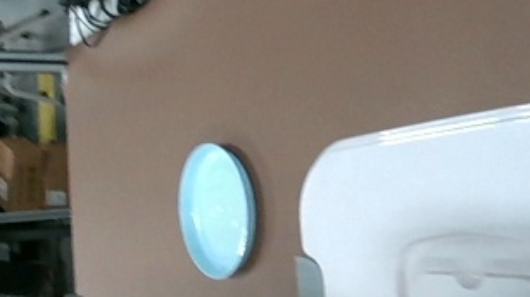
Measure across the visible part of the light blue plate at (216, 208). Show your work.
Physical span ≈ 18.4 cm
Edges: (218, 145), (218, 278)
Span in pixels = 278 - 145 = 133 px
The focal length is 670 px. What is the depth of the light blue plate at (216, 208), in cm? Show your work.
Distance = focal length * physical span / span in pixels = 670 * 18.4 / 133 = 92.7 cm
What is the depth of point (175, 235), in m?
1.061
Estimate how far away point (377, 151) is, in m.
0.465
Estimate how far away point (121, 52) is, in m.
1.242
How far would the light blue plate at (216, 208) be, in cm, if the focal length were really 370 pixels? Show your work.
Distance = focal length * physical span / span in pixels = 370 * 18.4 / 133 = 51.2 cm
